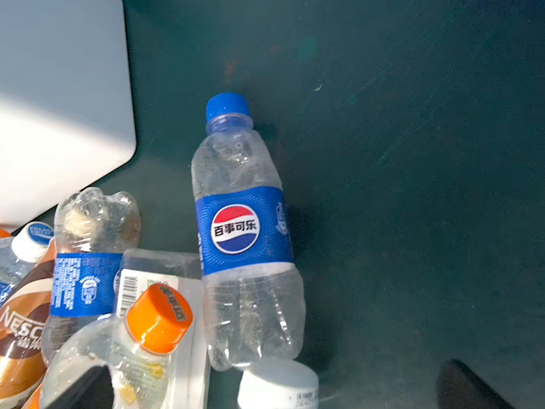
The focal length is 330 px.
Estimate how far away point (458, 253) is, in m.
0.173
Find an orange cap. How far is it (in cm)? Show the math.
Position in the image: (161, 312)
Edge pixels: (136, 300), (182, 337)
Size in the image = sqrt((182 - 136)^2 + (337 - 300)^2) = 59 px
Actual size ≈ 2.9 cm
Distance from the camera = focal length * actual size / size in the image = 330 * 2.9 / 59 = 16.2 cm
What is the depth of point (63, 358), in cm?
16.8
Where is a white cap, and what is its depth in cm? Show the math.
Position in the image: (277, 399)
Edge pixels: (239, 387), (317, 400)
Size in the image = sqrt((317 - 239)^2 + (400 - 387)^2) = 79 px
Actual size ≈ 3.8 cm
Distance from the camera = focal length * actual size / size in the image = 330 * 3.8 / 79 = 15.9 cm
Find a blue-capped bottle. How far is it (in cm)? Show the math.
Position in the image: (253, 294)
Edge pixels: (228, 93), (259, 359)
Size in the image = sqrt((259 - 228)^2 + (359 - 93)^2) = 268 px
Actual size ≈ 15.1 cm
Distance from the camera = focal length * actual size / size in the image = 330 * 15.1 / 268 = 18.6 cm
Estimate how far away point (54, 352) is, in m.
0.234
